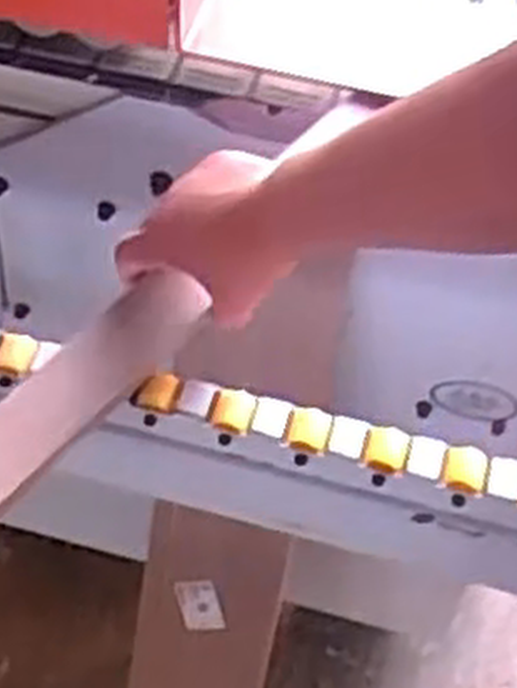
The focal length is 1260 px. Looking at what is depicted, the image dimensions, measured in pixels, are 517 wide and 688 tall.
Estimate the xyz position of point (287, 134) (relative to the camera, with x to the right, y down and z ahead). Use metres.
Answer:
(0.023, -0.166, 0.996)

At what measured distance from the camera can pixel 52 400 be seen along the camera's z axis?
0.787m

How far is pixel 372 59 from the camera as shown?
115.9 cm

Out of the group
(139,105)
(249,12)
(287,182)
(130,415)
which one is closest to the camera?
(287,182)

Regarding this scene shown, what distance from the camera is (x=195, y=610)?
128.0 centimetres

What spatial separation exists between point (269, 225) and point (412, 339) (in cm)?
42.5

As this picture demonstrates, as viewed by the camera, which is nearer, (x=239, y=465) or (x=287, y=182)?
(x=287, y=182)

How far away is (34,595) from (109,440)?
2.932ft

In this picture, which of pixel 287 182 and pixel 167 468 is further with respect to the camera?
pixel 167 468

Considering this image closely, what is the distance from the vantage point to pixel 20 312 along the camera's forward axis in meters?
1.253

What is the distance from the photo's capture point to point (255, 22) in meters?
1.136

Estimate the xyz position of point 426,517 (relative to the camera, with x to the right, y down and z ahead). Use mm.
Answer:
(106, 110, 805)

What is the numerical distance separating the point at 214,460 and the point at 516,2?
0.572m

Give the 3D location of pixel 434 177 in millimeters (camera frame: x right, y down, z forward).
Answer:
(88, -84, 638)

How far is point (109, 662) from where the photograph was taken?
5.525 feet

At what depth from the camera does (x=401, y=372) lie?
116.5cm

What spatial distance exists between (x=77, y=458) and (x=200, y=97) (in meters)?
0.321

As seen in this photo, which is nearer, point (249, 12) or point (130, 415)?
point (130, 415)

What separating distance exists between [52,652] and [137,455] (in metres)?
0.920

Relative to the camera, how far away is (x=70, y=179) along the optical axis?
3.614ft

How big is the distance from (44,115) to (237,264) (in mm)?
373

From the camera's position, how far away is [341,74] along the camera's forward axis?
1166 millimetres

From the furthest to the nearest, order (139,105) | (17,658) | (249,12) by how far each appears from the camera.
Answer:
1. (17,658)
2. (249,12)
3. (139,105)
